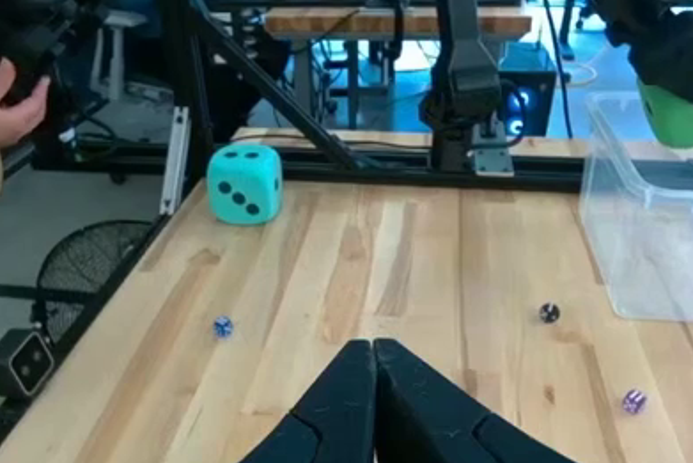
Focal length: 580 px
**Compared to 22 centimeters, is the teal die wider?**
no

**Guess how far the teal die is from the lens.**
The camera is 69.7 centimeters from the teal die.

